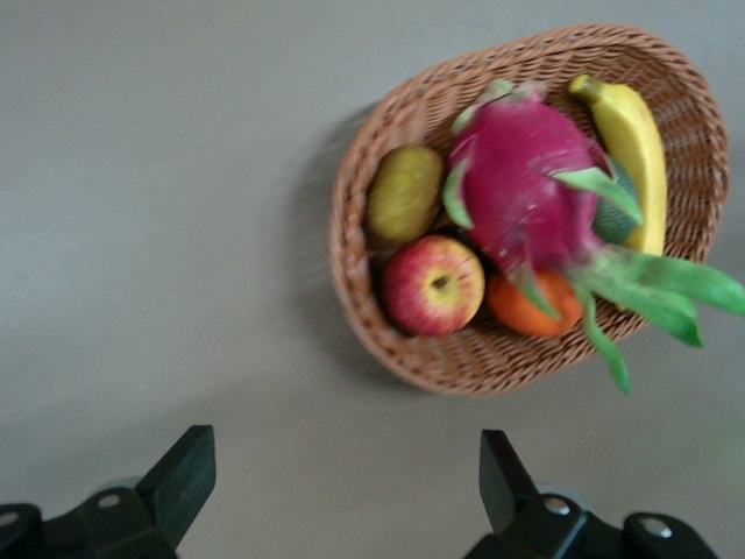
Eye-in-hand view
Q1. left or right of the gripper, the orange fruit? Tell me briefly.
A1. Pretty sure it's right.

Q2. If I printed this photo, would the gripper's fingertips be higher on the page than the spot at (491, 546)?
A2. Yes.

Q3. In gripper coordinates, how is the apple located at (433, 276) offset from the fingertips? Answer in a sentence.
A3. It's 4.8 centimetres right, 5.5 centimetres up and 14.0 centimetres forward in the gripper's frame.

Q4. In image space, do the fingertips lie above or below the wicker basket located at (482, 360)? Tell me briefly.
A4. The fingertips appear below the wicker basket located at (482, 360) in the photo.

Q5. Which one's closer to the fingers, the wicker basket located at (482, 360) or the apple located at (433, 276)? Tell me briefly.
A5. The apple — that one's closer.

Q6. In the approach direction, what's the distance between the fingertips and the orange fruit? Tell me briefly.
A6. It's 17.7 centimetres.

